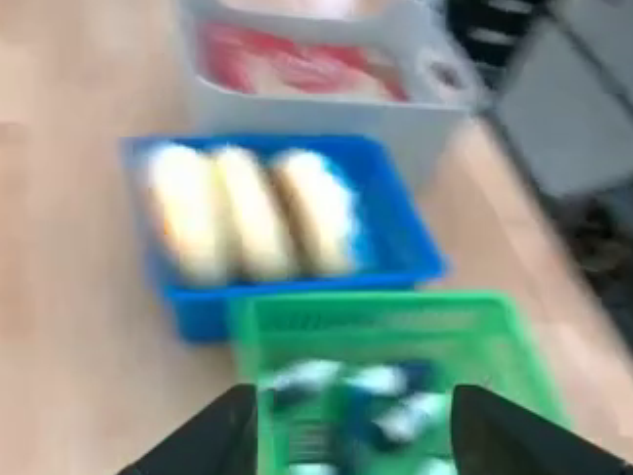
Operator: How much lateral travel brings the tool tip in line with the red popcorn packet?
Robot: 3.2 centimetres left
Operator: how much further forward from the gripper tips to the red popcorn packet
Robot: 37.5 centimetres
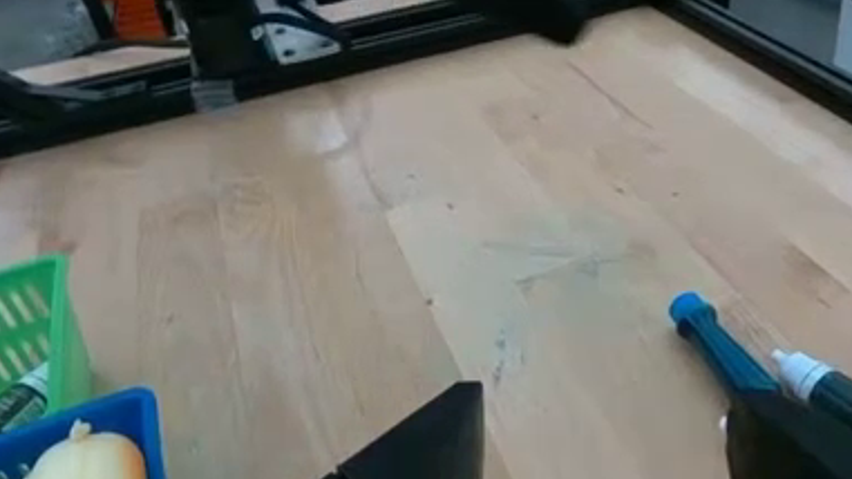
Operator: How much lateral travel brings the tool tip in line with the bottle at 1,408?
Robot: 24.5 centimetres left
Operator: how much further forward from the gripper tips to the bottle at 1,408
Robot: 17.9 centimetres
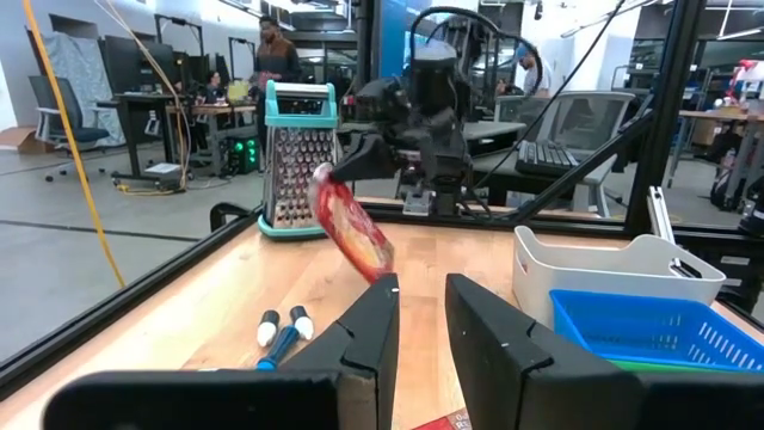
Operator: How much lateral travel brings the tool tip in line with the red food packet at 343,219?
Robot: 6.0 centimetres left
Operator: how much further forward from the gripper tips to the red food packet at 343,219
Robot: 32.5 centimetres
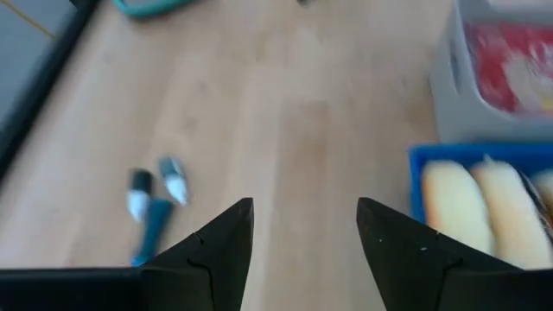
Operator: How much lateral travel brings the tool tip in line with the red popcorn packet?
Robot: 18.8 centimetres right
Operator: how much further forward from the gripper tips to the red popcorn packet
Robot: 16.0 centimetres
